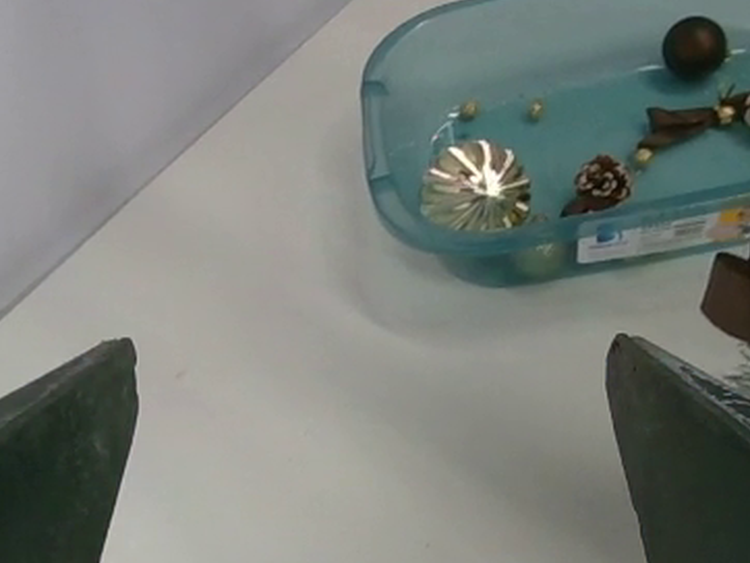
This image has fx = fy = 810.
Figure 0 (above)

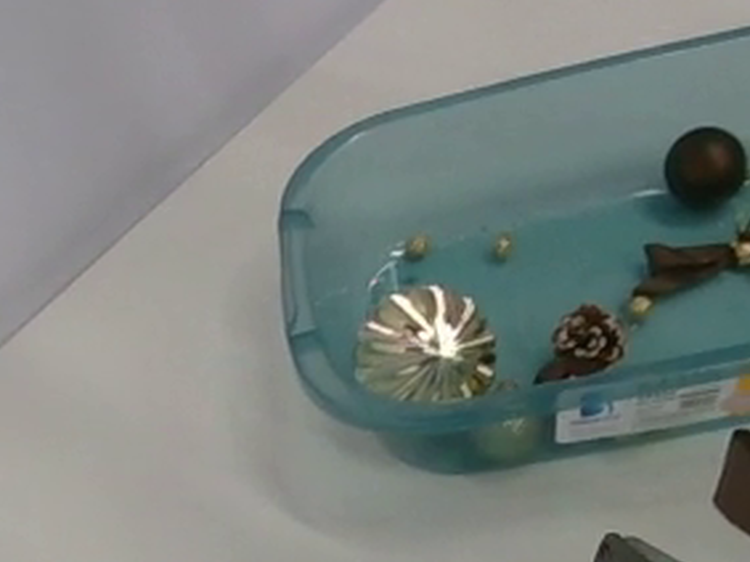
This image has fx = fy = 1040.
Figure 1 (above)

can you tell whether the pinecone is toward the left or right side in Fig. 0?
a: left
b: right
b: right
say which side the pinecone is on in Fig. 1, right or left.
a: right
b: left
a: right
